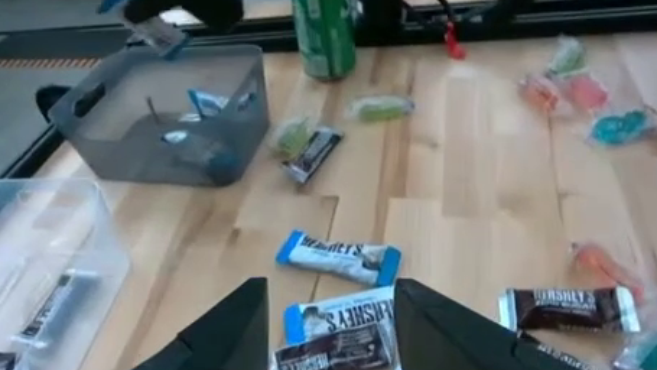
What distance is point (470, 263) from the camera at in m? 0.348
Distance of point (513, 236) from the lens in m? 0.362
Pick the farther one: point (397, 33) or point (299, 166). point (397, 33)
In terms of distance to the camera, which is greater: point (519, 363) or point (220, 220)? point (220, 220)
How far into the scene is point (111, 304), counting from the camera in m? 0.356
Can you measure point (111, 304) to point (299, 166) in m? 0.202
